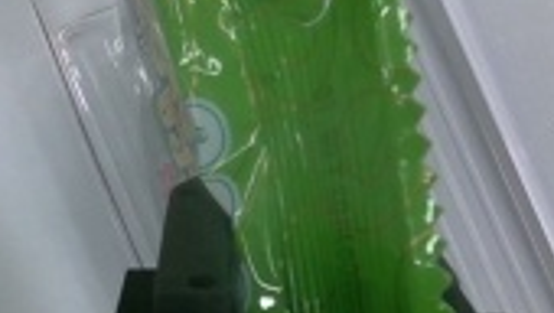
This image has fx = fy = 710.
Query: Distance, pixel column 516, row 285 to the packet at column 278, row 76, in millimetres? Number only.
Result: 221
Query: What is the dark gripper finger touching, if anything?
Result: The dark finger appears to be touching a shiny green plastic packet.
Query: What's the z-distance of the packet at column 278, row 76 from the camera, in millimetres? Number only.
Result: 90
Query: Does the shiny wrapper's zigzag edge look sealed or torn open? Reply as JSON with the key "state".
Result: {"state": "sealed"}
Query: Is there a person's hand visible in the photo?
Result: No, there is no person's hand in view.
Query: Which sits in front relative to the camera, pixel column 233, row 96 or pixel column 516, row 285?
Result: pixel column 233, row 96
Query: Tell me the distance from the viewpoint to pixel column 223, row 83. I need it in millimetres. Number only.
Result: 91
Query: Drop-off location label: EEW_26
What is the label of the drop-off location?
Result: The drop-off location label is EEW_26.
